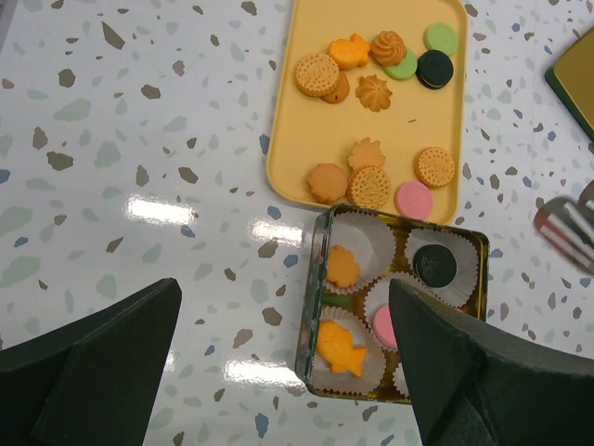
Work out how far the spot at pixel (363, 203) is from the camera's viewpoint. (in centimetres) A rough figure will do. ~38 centimeters
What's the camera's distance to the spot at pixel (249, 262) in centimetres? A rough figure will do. ~36 centimeters
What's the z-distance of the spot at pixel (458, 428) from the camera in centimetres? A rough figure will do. ~8 centimeters
